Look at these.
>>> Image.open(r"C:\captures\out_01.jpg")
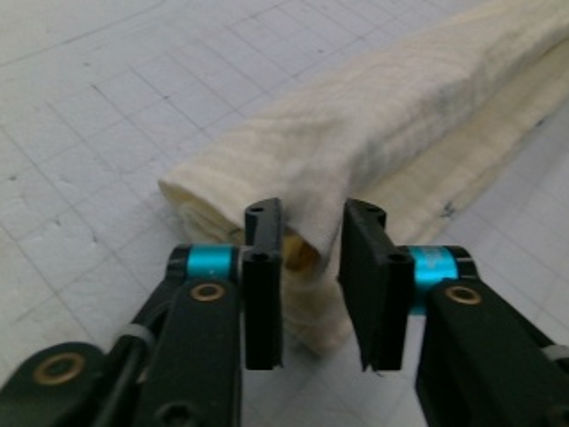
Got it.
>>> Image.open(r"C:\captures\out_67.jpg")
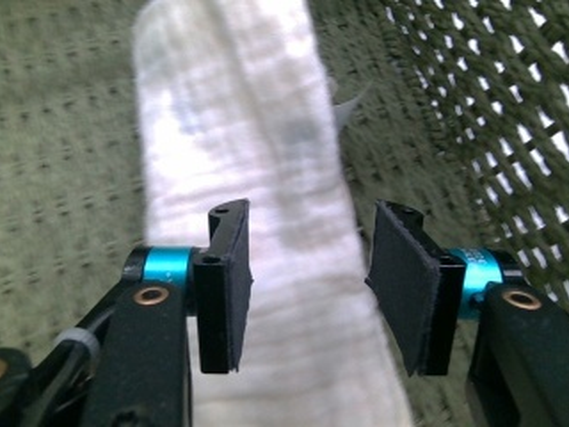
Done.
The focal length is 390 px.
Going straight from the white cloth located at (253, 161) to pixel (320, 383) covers 0.09 metres.
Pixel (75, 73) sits 0.18 metres from the camera.
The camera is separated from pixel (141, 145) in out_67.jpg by 0.17 metres.
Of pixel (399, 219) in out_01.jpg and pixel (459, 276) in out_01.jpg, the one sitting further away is pixel (399, 219) in out_01.jpg.
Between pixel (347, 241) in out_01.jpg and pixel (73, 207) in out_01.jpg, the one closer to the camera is pixel (347, 241) in out_01.jpg.
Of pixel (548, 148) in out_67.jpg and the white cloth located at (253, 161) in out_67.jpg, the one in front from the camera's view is pixel (548, 148) in out_67.jpg.
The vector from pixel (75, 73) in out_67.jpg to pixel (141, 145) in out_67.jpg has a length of 0.05 metres.
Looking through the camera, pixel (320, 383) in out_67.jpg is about 0.14 metres away.
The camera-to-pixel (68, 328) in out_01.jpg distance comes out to 0.11 metres.
